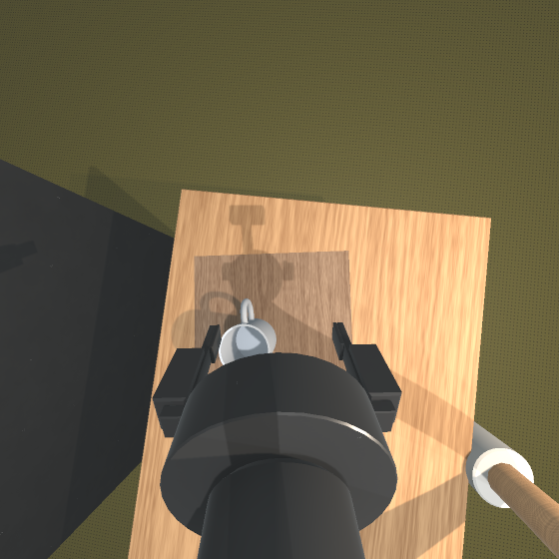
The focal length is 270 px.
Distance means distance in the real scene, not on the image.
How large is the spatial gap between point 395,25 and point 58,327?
191.5cm

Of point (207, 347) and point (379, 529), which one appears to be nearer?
point (207, 347)

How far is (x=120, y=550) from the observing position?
4.240 feet

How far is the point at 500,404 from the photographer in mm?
1195

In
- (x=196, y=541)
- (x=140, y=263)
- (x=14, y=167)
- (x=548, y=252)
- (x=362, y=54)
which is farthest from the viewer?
(x=362, y=54)

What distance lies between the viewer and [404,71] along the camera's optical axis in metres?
1.322

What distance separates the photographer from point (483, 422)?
3.925 feet

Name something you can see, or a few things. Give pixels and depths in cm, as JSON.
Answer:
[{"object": "mug", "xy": [247, 336], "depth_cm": 47.7}]

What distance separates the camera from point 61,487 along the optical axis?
0.732 m

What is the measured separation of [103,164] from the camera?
4.671ft

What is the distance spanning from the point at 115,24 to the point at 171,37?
33.6 centimetres

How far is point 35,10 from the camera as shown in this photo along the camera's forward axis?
1.516 meters

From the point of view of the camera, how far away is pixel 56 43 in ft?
4.894

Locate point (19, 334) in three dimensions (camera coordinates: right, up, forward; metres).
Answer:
(-0.556, -0.118, 0.573)

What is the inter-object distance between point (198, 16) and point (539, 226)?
79.05 inches

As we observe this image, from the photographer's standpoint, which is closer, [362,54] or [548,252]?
[548,252]

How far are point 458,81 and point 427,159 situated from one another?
16.24 inches

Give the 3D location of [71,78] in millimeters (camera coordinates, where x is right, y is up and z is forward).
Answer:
(-1142, 1104, 1471)
